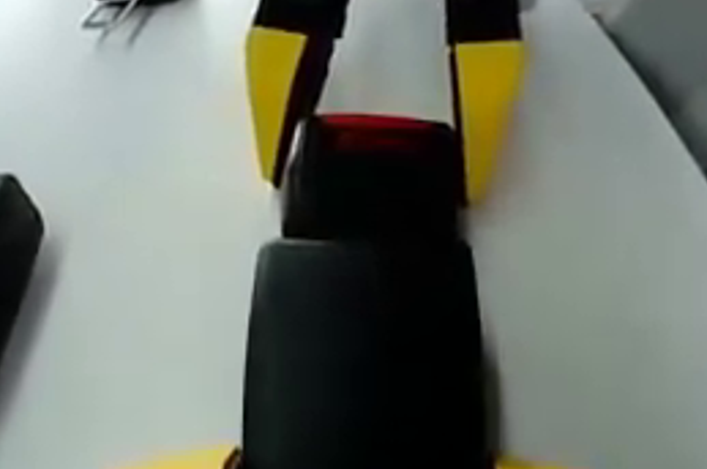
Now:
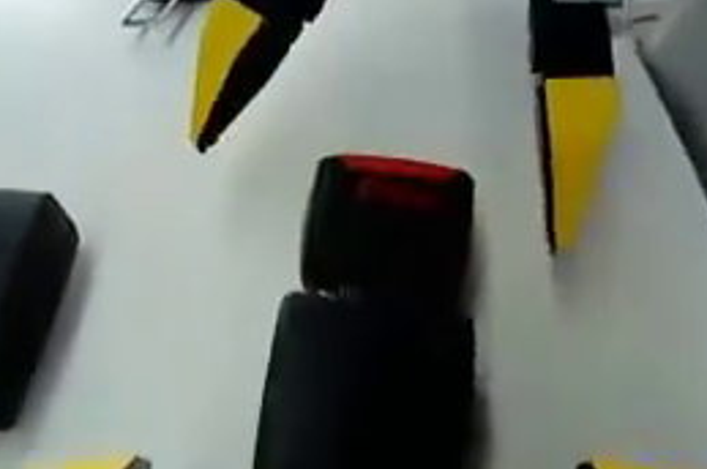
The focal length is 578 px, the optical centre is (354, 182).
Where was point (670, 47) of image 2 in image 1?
[627, 22]
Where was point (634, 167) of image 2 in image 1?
[612, 124]
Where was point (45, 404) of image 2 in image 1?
[9, 403]
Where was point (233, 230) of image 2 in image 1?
[206, 209]
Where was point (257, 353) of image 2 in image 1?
[241, 329]
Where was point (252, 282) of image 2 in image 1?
[230, 258]
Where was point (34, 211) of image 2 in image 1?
out of view
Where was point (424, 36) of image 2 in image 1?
[387, 20]
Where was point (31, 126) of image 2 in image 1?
out of view
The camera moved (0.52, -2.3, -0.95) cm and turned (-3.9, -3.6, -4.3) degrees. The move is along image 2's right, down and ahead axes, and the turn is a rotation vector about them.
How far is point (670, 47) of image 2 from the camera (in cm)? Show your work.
In image 1: (627, 22)
Lens distortion: too large to triangulate
Estimated depth ≈ 26.3 cm
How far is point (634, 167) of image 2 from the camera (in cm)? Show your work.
In image 1: (612, 124)
Lens distortion: too large to triangulate
Estimated depth ≈ 21.4 cm
